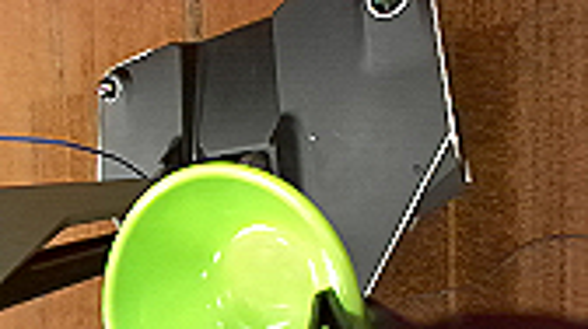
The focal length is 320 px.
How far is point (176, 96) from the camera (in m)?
0.561
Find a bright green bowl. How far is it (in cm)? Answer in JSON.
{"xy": [229, 253], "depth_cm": 17.3}
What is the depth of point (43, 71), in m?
1.182
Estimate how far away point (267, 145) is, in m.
0.484
